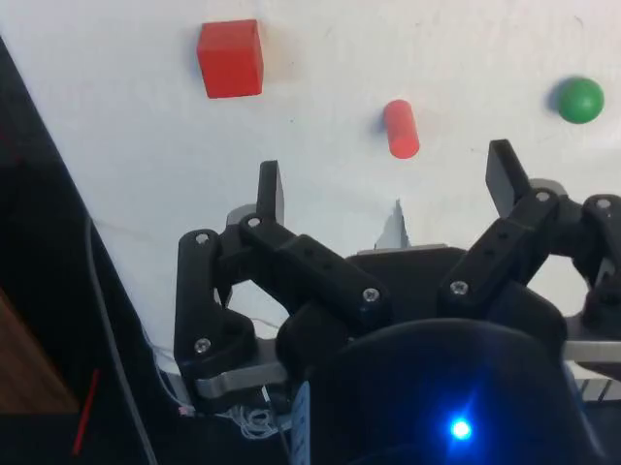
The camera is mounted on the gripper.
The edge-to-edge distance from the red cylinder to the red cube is 0.13 meters.
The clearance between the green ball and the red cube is 0.29 meters.
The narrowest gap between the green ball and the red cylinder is 0.14 meters.
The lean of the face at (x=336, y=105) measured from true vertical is 90 degrees.
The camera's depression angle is 44 degrees.
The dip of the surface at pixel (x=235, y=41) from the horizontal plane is 87 degrees.
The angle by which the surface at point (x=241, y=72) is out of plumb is 86 degrees.
